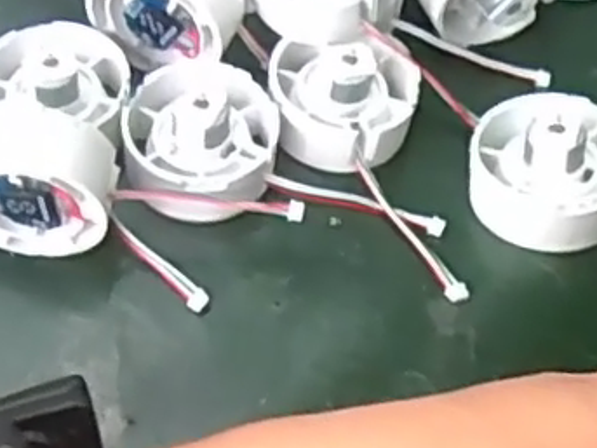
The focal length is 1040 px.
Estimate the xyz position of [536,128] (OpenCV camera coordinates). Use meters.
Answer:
(0.080, -0.033, 0.358)

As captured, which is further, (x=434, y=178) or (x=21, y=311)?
(x=434, y=178)

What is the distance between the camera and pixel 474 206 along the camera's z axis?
0.374 m

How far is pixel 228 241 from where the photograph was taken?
0.362m

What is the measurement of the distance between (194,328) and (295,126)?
83mm

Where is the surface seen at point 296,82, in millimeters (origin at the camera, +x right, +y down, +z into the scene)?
(-1, -53, 389)

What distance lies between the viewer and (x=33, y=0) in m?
0.414

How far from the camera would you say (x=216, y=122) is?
35.6 centimetres

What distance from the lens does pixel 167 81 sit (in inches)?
14.84

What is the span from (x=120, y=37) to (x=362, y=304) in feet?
0.445

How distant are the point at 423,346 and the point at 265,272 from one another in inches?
2.30

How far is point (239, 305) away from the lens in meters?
0.348

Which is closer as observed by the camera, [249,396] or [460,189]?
[249,396]

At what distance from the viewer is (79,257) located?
35.6cm

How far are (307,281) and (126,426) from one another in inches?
3.18

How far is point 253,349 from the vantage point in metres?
0.339

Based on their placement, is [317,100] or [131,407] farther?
[317,100]

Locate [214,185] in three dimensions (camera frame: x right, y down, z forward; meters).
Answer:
(-0.028, -0.013, 0.350)

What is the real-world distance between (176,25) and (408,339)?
5.50 inches

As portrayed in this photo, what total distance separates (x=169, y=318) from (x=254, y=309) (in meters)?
0.029

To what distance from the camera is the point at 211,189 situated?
13.75 inches
